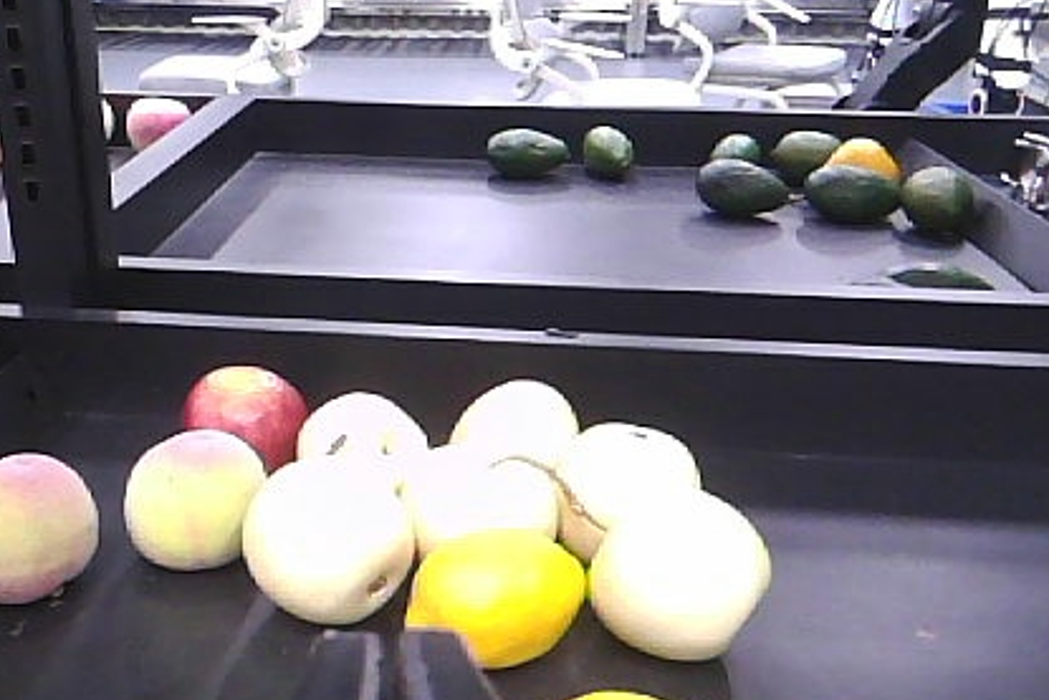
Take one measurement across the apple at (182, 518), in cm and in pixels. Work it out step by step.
Real span ≈ 7.8 cm
Endpoints: (166, 567), (212, 431)
Apparent span = sqrt((212 - 166)^2 + (567 - 431)^2) = 144 px
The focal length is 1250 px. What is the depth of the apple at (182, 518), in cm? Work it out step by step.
Distance = focal length * real span / apparent span = 1250 * 7.8 / 144 = 67.7 cm
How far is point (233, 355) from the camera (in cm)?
84.3
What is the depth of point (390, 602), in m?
0.642
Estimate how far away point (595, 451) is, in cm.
66.8
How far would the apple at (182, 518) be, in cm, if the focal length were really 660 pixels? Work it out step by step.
Distance = focal length * real span / apparent span = 660 * 7.8 / 144 = 35.8 cm
